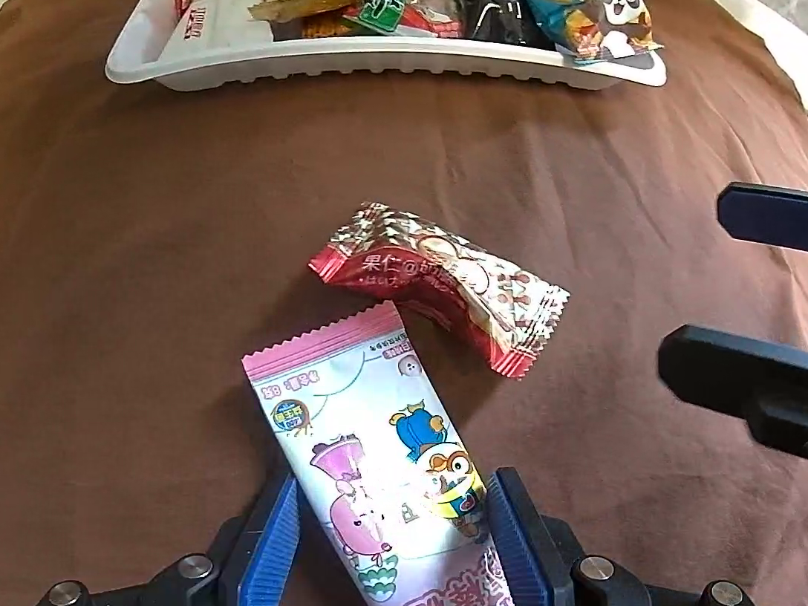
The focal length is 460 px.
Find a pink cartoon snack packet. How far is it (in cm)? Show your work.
Pixel: (387, 497)
Opposite edges: (335, 548), (480, 476)
Span in the image = sqrt((480 - 335)^2 + (548 - 476)^2) = 162 px
True span: about 4.0 cm
Distance = focal length * true span / span in the image = 460 * 4.0 / 162 = 11.4 cm
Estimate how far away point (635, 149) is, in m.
0.185
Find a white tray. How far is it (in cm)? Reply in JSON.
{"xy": [334, 52], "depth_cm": 15.0}
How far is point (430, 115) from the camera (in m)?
0.173
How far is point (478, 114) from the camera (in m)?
0.176
